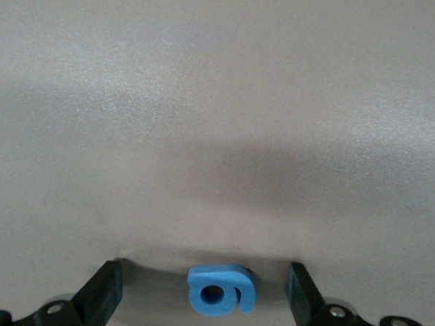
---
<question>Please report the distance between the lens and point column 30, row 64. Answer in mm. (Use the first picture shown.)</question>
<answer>139 millimetres</answer>
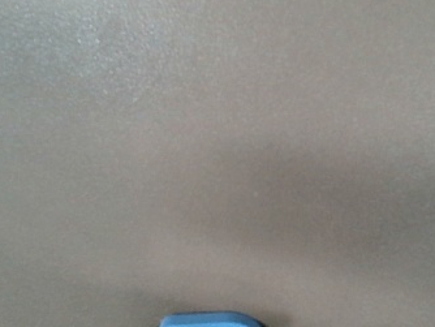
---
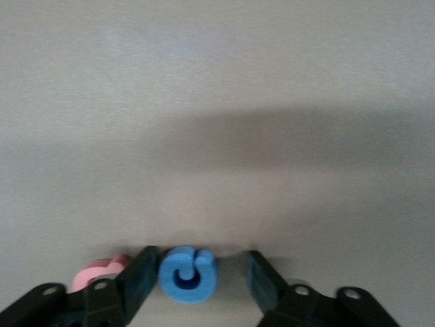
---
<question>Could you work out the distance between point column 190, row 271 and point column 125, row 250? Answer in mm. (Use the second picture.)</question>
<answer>21 millimetres</answer>
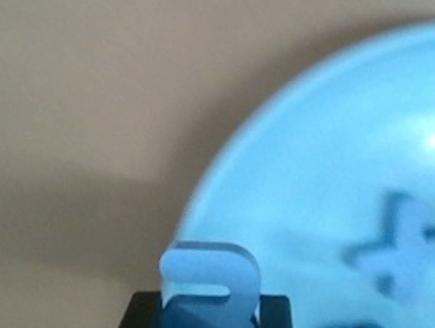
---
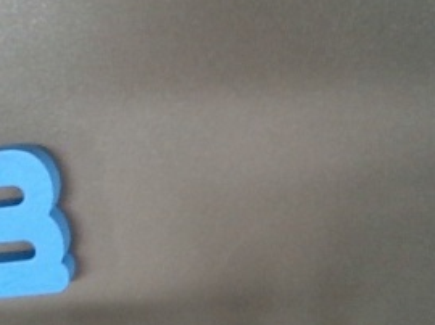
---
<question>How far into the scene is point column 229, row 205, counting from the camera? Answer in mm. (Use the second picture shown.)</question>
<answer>151 millimetres</answer>
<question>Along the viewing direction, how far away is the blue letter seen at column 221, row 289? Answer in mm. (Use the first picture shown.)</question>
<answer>144 millimetres</answer>
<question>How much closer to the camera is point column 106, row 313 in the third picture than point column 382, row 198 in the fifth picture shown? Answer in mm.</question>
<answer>60 millimetres</answer>
